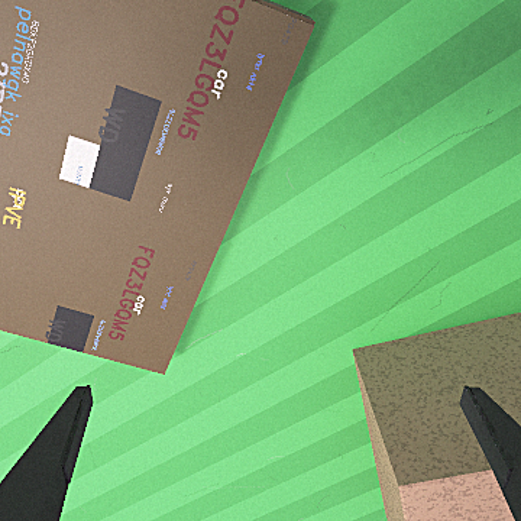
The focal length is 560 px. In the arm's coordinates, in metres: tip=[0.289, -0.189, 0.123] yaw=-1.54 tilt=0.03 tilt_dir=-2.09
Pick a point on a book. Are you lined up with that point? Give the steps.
Book: pixel (51, 158)
Going straight down, the gripper lands at: (246, 199)
Offset right in the picture: about -0.067 m
Offset up in the picture: about 0.023 m
Picture right, in the arm's axes = (cos(yaw), sin(yaw)) = (cos(-1.54), sin(-1.54)) = (0.031, -1.000)
Picture up, in the arm's axes = (-sin(yaw), cos(yaw)) = (1.000, 0.031)
Move = offset right * picture right + offset up * picture up = -0.067 * (0.031, -1.000) + 0.023 * (1.000, 0.031) = (0.021, 0.068) m
Target = tip + move = (0.289, -0.189) + (0.021, 0.068) = (0.310, -0.121) m
Distance to move = sqrt(0.021^2 + 0.068^2) = 0.071 m
Lined up (within 0.02 m)? 0.071 >= 0.02, so no
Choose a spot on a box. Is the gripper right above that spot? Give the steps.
Box: pixel (440, 436)
Going straight down, the gripper lands at: (246, 199)
Offset right in the picture: about 0.067 m
Offset up in the picture: about -0.069 m
Picture right, in the arm's axes = (cos(yaw), sin(yaw)) = (cos(-1.54), sin(-1.54)) = (0.031, -1.000)
Picture up, in the arm's axes = (-sin(yaw), cos(yaw)) = (1.000, 0.031)
Move = offset right * picture right + offset up * picture up = 0.067 * (0.031, -1.000) + (-0.069) * (1.000, 0.031) = (-0.067, -0.069) m
Target = tip + move = (0.289, -0.189) + (-0.067, -0.069) = (0.222, -0.258) m
Distance to move = sqrt((-0.067)^2 + (-0.069)^2) = 0.096 m
Lined up (within 0.02 m)? 0.096 >= 0.02, so no
